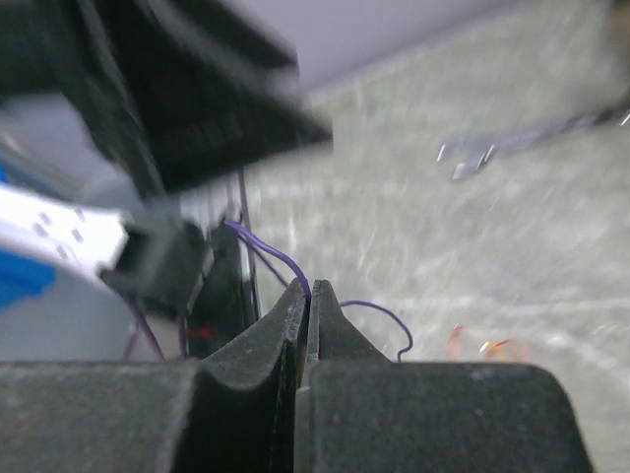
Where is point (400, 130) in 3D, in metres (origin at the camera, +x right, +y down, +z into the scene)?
(0.102, -0.127, 0.509)

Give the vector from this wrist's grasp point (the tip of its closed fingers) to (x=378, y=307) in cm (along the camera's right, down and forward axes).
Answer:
(6.4, 5.3, 27.3)

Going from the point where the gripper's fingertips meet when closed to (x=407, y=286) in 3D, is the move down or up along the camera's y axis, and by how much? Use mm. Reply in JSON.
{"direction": "down", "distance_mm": 31}

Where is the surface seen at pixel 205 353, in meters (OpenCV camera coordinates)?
(-0.118, 0.126, 0.465)

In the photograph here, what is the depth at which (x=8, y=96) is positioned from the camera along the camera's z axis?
0.546ft

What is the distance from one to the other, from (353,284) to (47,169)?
0.515 meters

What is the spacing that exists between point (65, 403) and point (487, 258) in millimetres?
415

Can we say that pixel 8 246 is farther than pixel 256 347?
Yes

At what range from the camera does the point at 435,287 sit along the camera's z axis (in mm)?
410

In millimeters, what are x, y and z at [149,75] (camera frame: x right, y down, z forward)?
(-58, -56, 150)

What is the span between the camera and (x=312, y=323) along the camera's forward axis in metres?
0.101

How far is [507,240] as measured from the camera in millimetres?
404

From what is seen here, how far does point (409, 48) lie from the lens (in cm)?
59.4

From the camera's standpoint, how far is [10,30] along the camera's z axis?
0.502ft

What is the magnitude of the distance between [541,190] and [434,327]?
17.3 centimetres

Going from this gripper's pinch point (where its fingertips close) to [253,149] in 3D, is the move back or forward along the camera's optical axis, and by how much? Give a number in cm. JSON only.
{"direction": "forward", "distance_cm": 3.3}

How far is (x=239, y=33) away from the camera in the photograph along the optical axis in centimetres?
23.3

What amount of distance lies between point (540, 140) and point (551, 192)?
0.064 m

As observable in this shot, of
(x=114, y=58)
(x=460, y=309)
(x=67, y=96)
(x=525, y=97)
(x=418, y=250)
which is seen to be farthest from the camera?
(x=525, y=97)

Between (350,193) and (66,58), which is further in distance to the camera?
(350,193)

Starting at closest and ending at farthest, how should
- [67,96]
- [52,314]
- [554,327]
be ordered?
1. [67,96]
2. [554,327]
3. [52,314]

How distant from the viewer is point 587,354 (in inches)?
13.37

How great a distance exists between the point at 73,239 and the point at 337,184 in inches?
10.99

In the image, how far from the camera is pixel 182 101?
0.162 metres

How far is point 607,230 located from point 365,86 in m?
0.334

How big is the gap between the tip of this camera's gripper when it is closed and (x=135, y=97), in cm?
9.1

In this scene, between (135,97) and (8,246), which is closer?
(135,97)
